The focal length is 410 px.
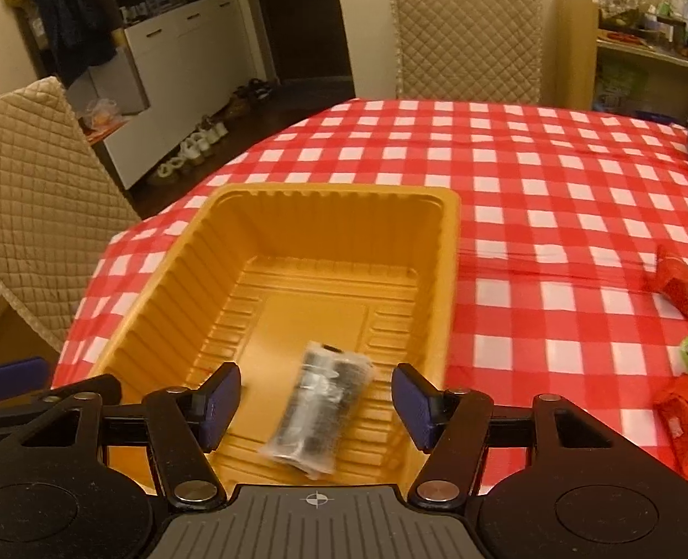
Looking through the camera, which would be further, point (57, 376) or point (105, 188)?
point (105, 188)

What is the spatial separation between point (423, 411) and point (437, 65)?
1.162 metres

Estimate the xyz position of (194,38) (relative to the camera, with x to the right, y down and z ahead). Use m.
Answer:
(-0.921, -1.527, 2.164)

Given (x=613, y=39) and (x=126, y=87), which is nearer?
(x=613, y=39)

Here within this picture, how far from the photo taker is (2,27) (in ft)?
3.929

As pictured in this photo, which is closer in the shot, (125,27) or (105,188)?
(105,188)

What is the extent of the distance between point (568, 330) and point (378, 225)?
17.3 centimetres

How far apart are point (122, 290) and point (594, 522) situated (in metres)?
0.426

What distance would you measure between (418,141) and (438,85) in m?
0.717

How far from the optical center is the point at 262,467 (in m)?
0.239

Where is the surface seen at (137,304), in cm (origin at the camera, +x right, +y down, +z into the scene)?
(-14.5, 1.8, 26.5)

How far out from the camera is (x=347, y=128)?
0.560 meters

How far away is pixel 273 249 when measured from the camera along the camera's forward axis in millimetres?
372

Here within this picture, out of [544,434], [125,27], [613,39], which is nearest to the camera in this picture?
[544,434]

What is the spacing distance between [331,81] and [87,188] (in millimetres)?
2560

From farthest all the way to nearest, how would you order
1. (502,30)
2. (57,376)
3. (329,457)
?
(502,30), (57,376), (329,457)

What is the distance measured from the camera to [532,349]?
0.272 metres

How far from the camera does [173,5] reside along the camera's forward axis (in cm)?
207.1

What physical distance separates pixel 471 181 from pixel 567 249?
0.138 meters

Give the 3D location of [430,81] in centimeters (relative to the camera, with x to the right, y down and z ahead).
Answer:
(25.5, -56.7, 107.4)

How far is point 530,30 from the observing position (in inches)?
35.37

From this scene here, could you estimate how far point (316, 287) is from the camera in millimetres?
343

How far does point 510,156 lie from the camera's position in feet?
1.475
